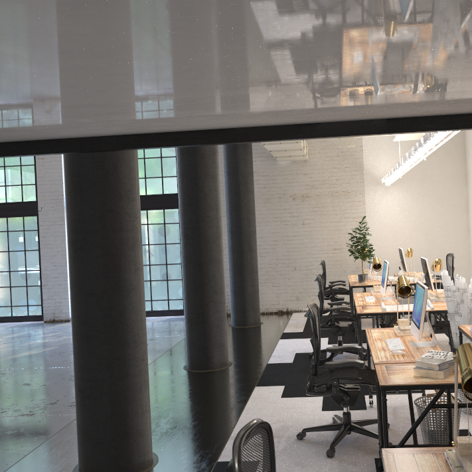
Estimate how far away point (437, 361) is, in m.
3.77
